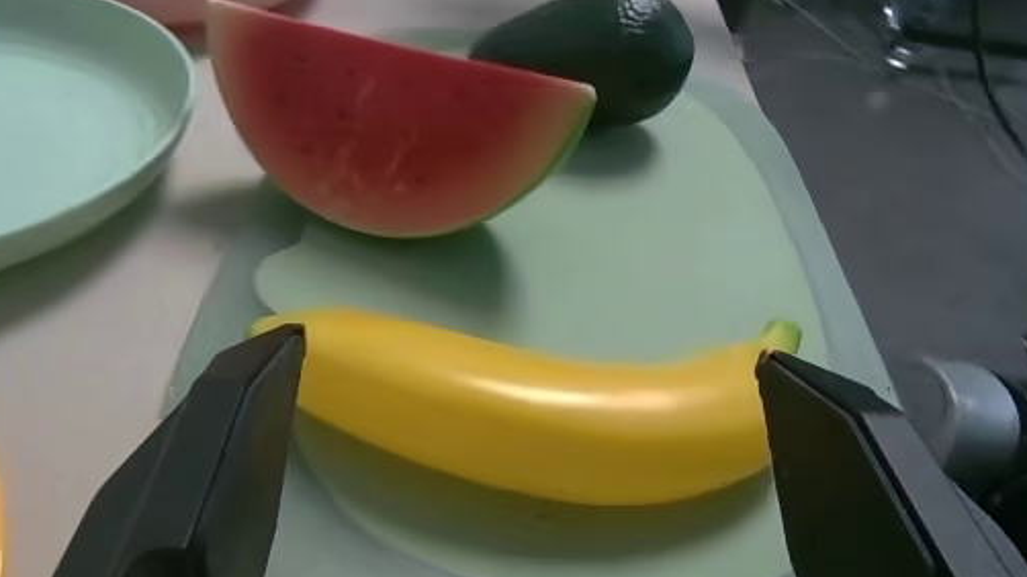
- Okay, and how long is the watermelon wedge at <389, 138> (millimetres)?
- approx. 111 millimetres
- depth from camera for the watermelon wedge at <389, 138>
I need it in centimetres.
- approx. 25.3 centimetres
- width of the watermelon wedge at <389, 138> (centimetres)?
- approx. 5.9 centimetres
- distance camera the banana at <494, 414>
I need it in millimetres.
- approx. 189 millimetres
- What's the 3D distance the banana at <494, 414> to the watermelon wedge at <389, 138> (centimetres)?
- approx. 10.7 centimetres
